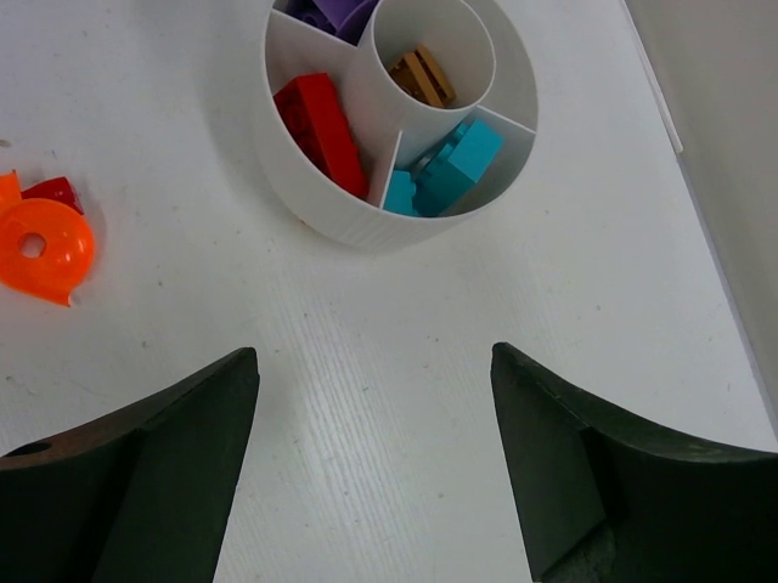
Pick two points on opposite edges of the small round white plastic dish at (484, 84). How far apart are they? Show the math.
Physical size ≈ 14.7 cm
Opposite edges: (254, 125), (535, 125)
Size in pixels = 535 − 254 = 281 px
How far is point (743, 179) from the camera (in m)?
0.425
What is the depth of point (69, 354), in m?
0.252
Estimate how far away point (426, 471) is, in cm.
31.2
